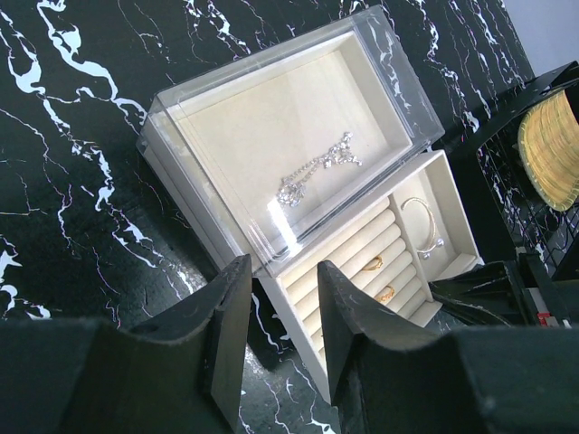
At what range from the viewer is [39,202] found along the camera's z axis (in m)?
0.26

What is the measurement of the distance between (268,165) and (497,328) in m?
0.29

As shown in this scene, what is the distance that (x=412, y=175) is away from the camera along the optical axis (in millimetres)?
323

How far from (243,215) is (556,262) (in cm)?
64.2

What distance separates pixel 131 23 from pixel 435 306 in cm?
38.9

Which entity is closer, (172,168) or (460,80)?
(172,168)

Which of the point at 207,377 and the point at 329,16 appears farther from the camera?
the point at 329,16

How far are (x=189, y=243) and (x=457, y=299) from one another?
0.25 metres

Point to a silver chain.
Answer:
(292,192)

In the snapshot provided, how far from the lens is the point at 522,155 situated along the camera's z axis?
1.687 feet

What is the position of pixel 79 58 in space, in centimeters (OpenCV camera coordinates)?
(-17.3, -13.3, 28.5)

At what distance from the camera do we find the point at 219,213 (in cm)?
23.9

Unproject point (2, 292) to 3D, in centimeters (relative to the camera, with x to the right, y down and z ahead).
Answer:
(-20.0, 5.0, 24.2)

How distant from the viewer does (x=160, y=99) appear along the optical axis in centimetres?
21.4

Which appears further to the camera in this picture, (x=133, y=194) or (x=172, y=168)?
(x=133, y=194)

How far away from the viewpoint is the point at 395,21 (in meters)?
0.49

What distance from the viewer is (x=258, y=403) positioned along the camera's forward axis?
0.32 m

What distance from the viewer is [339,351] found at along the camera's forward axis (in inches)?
3.78
